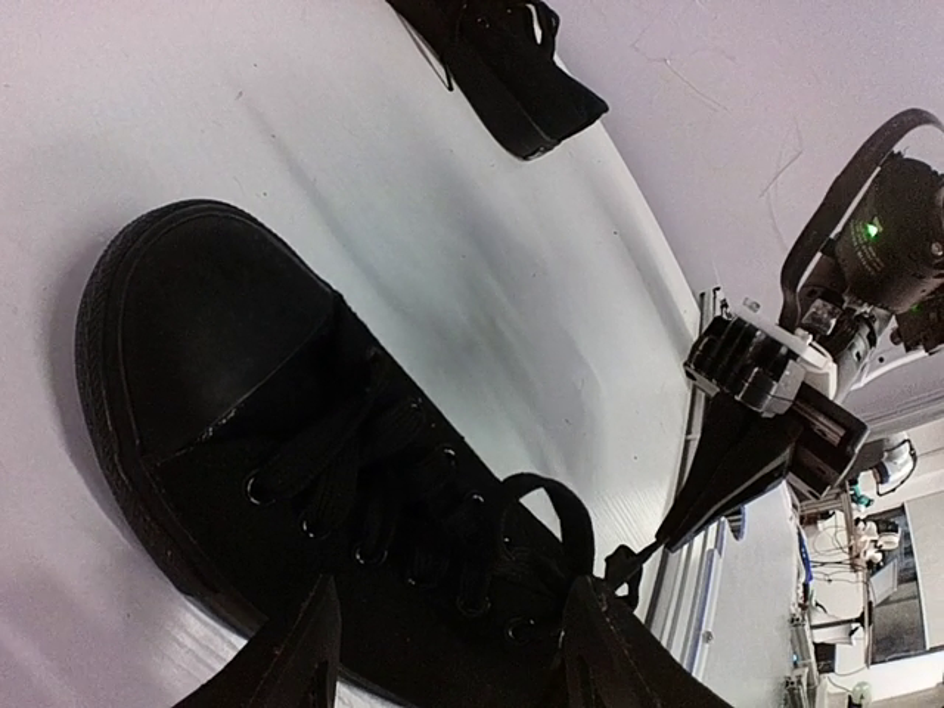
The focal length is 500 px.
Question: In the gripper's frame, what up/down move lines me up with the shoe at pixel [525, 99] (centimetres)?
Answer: up: 10.3 centimetres

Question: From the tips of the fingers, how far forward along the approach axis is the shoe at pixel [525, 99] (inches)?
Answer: 11.2 inches

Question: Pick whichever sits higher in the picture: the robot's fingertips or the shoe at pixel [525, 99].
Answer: the shoe at pixel [525, 99]

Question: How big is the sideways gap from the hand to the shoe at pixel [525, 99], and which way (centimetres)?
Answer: right: 4.2 centimetres

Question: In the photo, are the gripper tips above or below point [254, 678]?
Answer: above

